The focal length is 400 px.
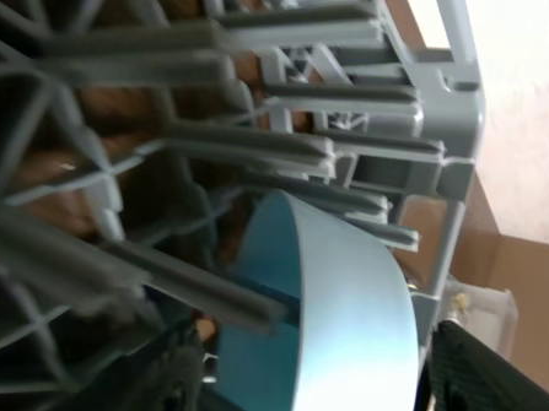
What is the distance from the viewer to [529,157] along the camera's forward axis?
58.0 centimetres

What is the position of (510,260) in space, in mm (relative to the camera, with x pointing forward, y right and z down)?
(1064, 664, 156)

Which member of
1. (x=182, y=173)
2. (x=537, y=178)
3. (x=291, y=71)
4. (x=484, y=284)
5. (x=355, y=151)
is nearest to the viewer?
(x=182, y=173)

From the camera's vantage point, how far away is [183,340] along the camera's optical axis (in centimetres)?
9.4

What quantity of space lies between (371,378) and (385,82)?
208 mm

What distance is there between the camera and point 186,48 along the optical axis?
0.11 m

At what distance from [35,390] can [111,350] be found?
28 mm

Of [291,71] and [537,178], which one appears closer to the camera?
[291,71]

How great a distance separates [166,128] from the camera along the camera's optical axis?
0.17 meters

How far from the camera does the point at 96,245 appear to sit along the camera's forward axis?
15.8 cm

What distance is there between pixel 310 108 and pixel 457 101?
0.10 metres

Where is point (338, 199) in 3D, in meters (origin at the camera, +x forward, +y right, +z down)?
(0.177, 0.029, -0.003)

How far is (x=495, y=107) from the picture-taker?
19.05 inches

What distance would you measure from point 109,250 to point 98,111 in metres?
0.05

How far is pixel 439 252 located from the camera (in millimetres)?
248

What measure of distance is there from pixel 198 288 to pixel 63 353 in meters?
0.06

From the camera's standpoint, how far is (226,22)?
14.7cm

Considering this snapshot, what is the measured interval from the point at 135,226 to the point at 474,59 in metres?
0.20

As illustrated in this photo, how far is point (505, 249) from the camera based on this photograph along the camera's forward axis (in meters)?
1.08

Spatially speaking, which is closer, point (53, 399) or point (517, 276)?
point (53, 399)

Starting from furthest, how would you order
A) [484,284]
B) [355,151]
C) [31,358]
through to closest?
[484,284]
[355,151]
[31,358]

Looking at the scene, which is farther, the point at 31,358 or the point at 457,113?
the point at 457,113

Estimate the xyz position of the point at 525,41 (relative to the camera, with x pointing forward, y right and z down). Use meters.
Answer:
(0.355, 0.238, -0.157)
